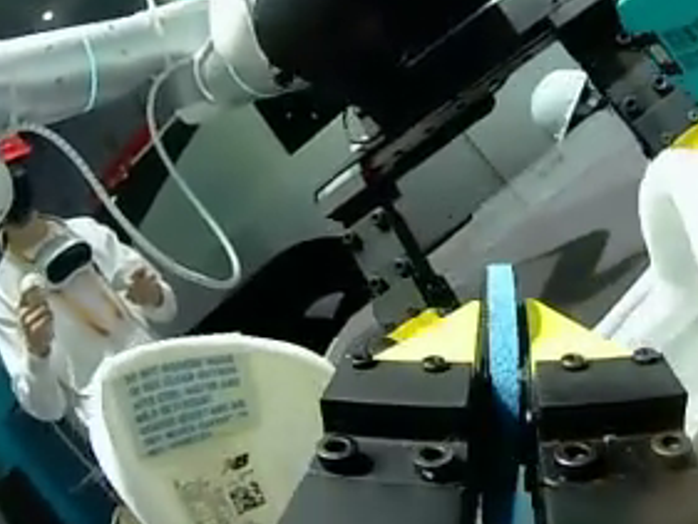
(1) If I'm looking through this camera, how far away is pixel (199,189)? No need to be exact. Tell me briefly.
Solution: The distance between the lens and pixel (199,189) is 112 in.
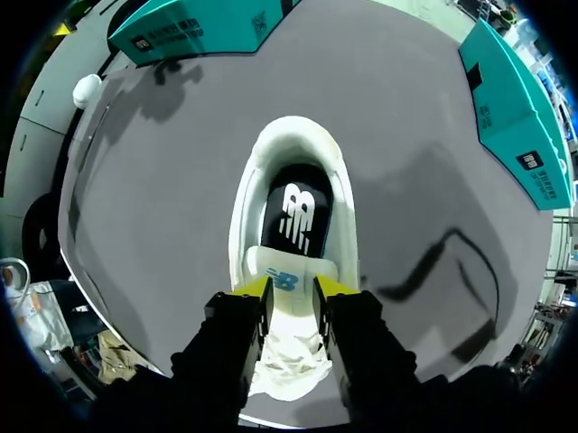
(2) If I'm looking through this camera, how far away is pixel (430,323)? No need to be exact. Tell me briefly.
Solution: The distance between the lens and pixel (430,323) is 7 in.
